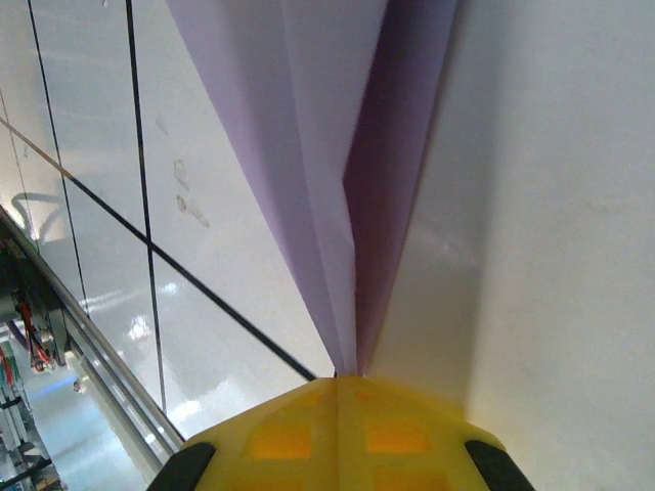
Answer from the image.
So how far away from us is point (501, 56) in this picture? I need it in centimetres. About 5.5 cm.
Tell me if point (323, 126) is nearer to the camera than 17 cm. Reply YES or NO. YES.
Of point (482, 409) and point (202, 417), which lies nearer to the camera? Point (482, 409).
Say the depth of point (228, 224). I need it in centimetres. About 11.5 cm.
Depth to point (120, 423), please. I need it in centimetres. About 27.4 cm.
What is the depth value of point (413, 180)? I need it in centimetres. About 7.0 cm.
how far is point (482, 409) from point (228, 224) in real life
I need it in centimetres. About 7.9 cm.
